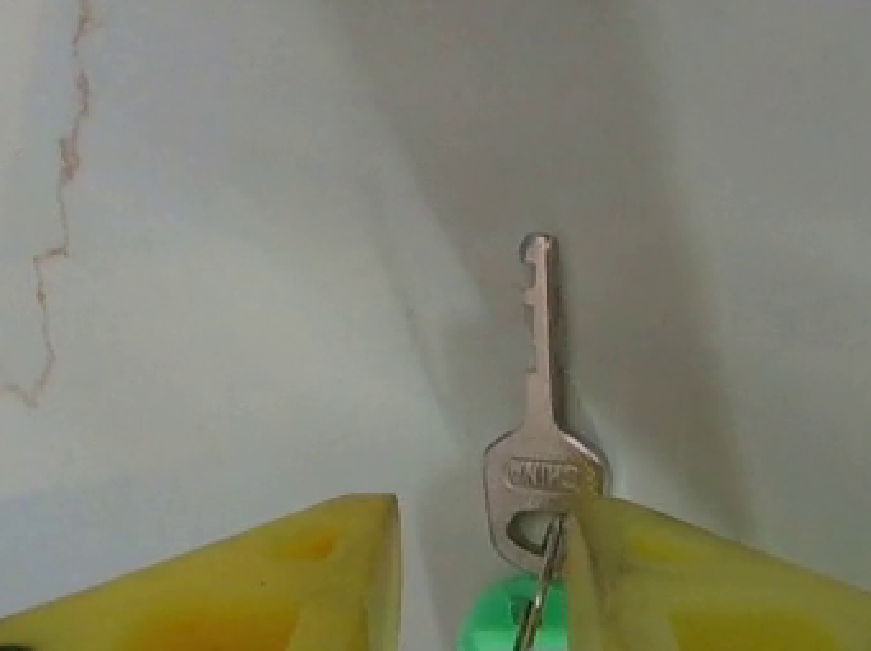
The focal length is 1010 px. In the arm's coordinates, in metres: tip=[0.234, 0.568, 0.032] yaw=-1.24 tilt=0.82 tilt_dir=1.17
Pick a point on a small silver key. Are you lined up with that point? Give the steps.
Small silver key: at (542, 379)
Going straight down, the gripper lands at: (568, 512)
Gap right in the image ≈ -0.003 m
Gap up in the image ≈ 0.014 m
Image right, in the arm's axes = (cos(yaw), sin(yaw)) = (cos(-1.24), sin(-1.24)) = (0.325, -0.946)
Image up, in the arm's axes = (-sin(yaw), cos(yaw)) = (0.946, 0.325)
Move = gap right · image right + gap up · image up = -0.003 · (0.325, -0.946) + 0.014 · (0.946, 0.325) = (0.012, 0.007) m
Target = tip + move = (0.234, 0.568) + (0.012, 0.007) = (0.246, 0.575) m
Length of the move = √(0.012² + 0.007²) = 0.014 m
Lined up (within 0.02 m)? 0.014 < 0.02, so yes
